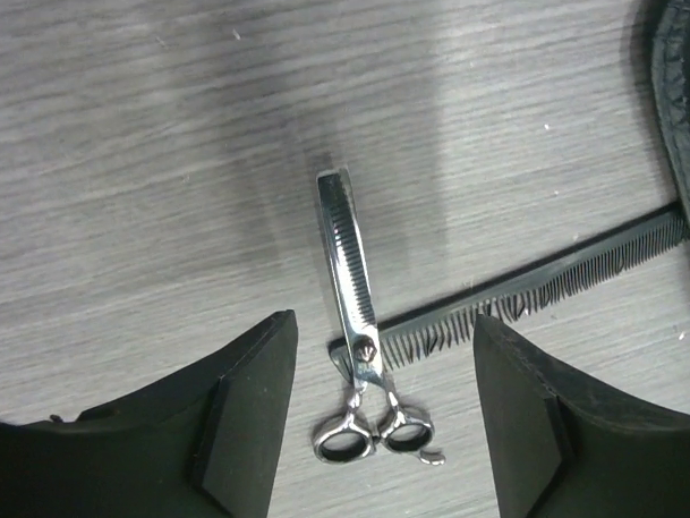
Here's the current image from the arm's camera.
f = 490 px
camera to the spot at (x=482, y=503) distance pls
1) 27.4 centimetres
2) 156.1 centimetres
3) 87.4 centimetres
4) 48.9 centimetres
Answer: 1
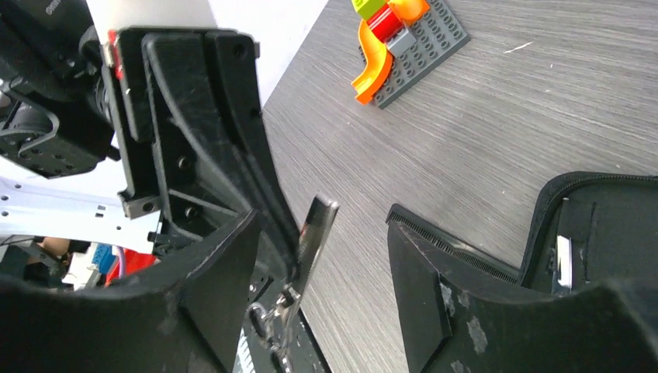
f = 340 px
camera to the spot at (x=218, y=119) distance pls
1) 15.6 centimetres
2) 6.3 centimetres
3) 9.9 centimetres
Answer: 1
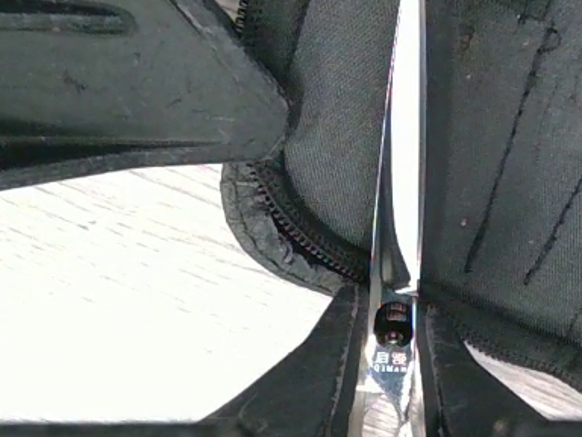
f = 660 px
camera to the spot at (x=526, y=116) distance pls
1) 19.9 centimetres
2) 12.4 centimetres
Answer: 2
